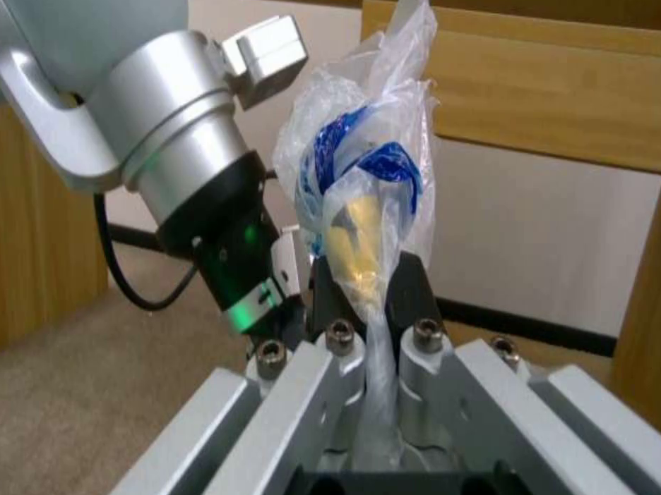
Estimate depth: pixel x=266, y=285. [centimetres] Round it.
19 centimetres

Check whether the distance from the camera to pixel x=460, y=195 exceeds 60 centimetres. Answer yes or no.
Yes

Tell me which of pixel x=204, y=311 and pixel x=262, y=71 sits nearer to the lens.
Pixel x=262, y=71

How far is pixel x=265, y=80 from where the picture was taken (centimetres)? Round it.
21 centimetres

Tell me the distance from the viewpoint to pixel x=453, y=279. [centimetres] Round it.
105 centimetres

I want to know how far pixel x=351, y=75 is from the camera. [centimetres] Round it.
14 centimetres

